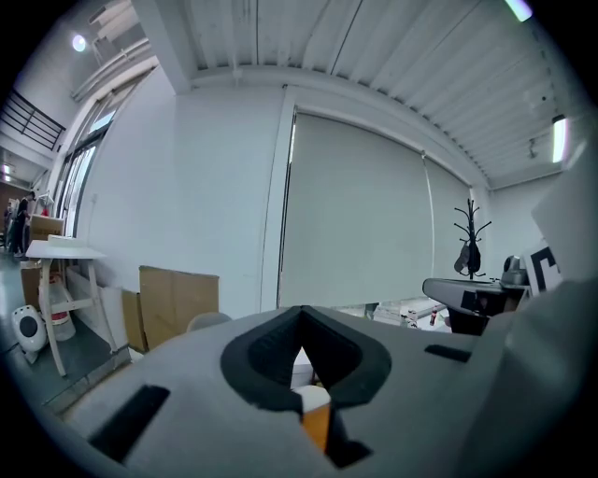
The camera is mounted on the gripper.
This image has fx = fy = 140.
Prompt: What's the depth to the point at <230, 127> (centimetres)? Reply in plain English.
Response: The distance between the lens and the point at <230, 127> is 82.9 centimetres.

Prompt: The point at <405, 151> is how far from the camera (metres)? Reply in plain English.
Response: Measured from the camera, the point at <405, 151> is 1.296 metres away.

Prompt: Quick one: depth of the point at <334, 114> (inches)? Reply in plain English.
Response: The distance between the lens and the point at <334, 114> is 43.8 inches.

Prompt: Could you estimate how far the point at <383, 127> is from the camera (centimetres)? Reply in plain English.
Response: Seen from the camera, the point at <383, 127> lies at a depth of 116.1 centimetres.

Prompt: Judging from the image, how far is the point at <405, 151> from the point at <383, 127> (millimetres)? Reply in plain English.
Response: A string stretched from the point at <405, 151> to the point at <383, 127> would measure 427 millimetres.

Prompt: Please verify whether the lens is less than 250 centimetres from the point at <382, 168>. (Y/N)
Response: Y

